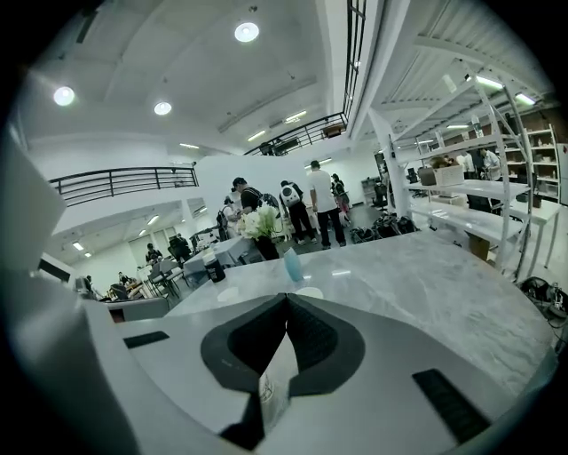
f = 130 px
(1) which is nearer, pixel (211, 138) or pixel (233, 282)
Solution: pixel (233, 282)
(2) I'd like the distance from the camera to pixel (185, 156). Answer in metres.
Solution: around 4.17 meters
(3) What's the camera depth reading for pixel (192, 171)? Answer in metres.
Solution: around 4.16 meters
